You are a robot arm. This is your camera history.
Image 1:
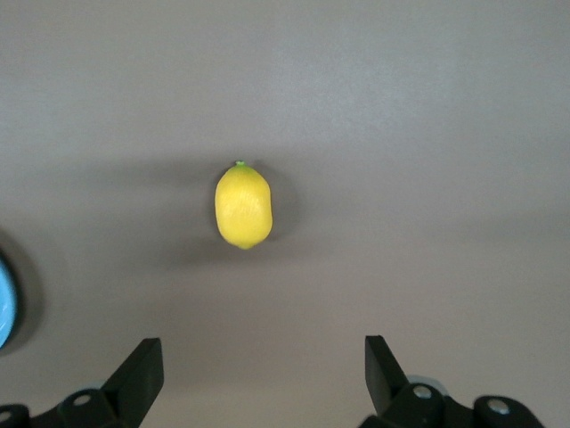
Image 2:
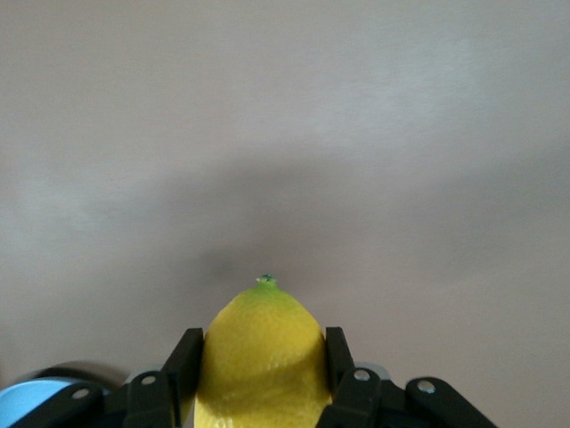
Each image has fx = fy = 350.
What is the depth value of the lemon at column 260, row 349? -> 13.4 centimeters
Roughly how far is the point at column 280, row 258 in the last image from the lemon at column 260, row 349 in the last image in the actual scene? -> 19.0 centimeters
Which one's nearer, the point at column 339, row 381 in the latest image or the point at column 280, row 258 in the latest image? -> the point at column 339, row 381 in the latest image
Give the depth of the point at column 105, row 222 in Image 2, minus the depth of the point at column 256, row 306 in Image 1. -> -9.0 centimeters
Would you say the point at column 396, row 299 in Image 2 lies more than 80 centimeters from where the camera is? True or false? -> false
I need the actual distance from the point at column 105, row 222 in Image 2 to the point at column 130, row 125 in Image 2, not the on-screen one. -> 9.7 centimeters
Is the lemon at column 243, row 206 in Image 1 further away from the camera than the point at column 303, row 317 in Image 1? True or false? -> false
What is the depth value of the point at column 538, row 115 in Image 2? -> 27.8 centimeters
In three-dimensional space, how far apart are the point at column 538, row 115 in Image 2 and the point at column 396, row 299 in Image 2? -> 19.5 centimeters
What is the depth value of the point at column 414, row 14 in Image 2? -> 27.1 centimeters
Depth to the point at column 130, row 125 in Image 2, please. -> 31.0 centimeters
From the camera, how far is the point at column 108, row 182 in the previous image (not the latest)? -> 38.5 centimeters
